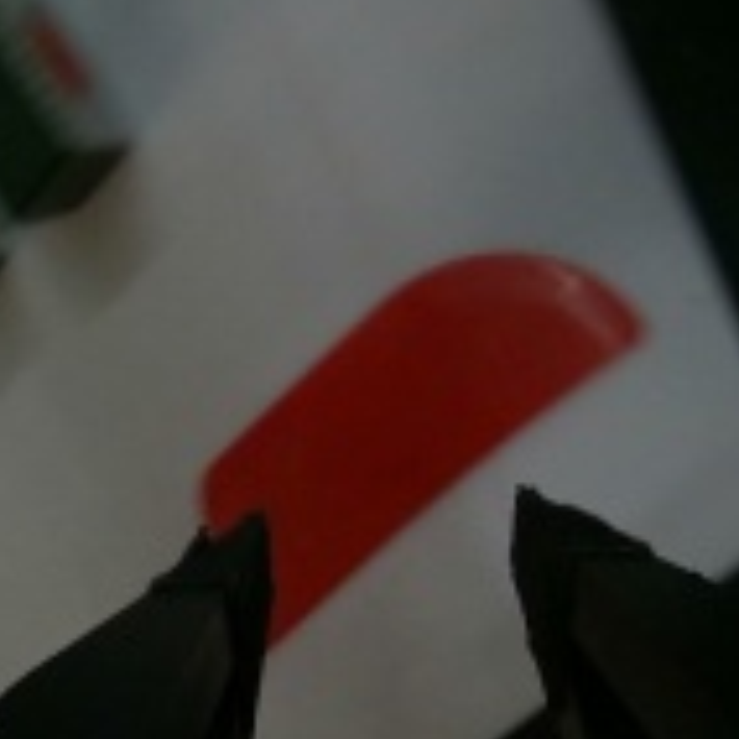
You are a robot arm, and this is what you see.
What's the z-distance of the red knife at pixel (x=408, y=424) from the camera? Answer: 0.212 m
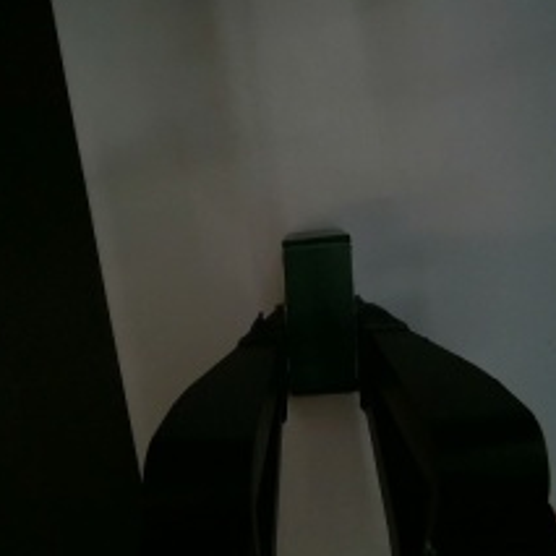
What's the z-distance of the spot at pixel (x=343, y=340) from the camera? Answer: 0.132 m
